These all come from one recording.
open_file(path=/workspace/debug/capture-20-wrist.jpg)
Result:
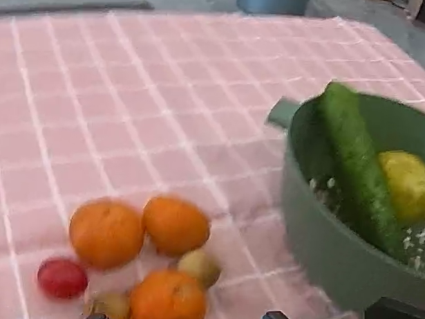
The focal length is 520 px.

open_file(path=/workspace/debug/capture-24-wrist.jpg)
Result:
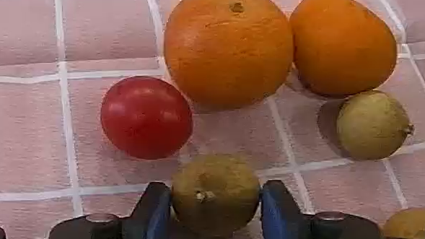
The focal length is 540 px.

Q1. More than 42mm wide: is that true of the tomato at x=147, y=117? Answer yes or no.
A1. No

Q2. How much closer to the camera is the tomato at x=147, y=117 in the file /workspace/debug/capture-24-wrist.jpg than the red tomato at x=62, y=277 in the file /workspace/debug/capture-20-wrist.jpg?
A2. 120mm

